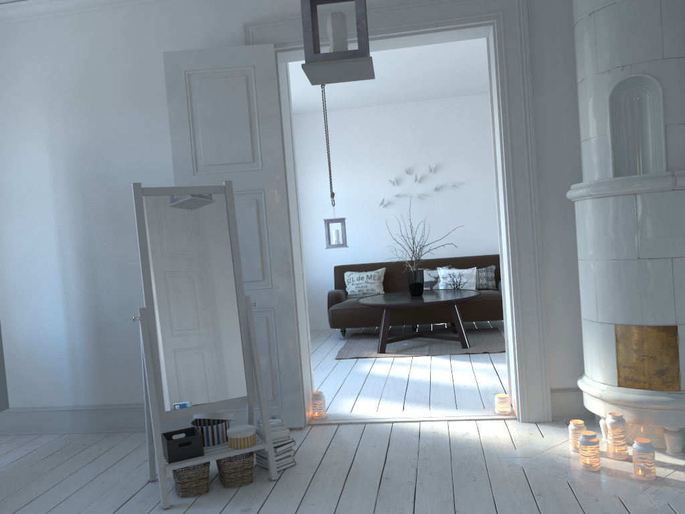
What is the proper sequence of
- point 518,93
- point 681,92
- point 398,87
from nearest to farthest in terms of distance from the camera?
point 681,92 < point 518,93 < point 398,87

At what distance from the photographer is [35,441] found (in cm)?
384

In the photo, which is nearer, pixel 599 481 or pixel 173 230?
pixel 599 481

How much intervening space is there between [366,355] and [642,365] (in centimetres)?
318

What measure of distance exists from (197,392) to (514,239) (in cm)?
194

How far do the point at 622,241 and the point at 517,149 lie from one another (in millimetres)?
844

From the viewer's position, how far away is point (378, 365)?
5.33 m

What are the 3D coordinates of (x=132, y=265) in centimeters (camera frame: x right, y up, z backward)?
(-136, 2, -386)

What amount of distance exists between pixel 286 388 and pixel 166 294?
1105 millimetres

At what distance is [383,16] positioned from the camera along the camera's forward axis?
137 inches

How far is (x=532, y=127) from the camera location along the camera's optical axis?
3376 mm

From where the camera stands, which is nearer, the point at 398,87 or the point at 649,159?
the point at 649,159

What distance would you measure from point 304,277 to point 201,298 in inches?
43.9

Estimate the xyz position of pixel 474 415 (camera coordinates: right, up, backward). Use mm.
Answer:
(809, -907, -3634)

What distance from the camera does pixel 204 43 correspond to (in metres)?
3.70

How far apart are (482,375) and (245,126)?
2.65 metres

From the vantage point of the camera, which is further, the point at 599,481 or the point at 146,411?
the point at 146,411

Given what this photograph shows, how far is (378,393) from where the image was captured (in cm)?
438

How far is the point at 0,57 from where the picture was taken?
3915 millimetres

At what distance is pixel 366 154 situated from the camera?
7.55 m

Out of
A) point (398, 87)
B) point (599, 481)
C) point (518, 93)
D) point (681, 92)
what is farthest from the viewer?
point (398, 87)

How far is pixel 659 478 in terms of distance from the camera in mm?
2590

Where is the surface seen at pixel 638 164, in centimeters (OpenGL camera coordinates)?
(147, 51, -294)
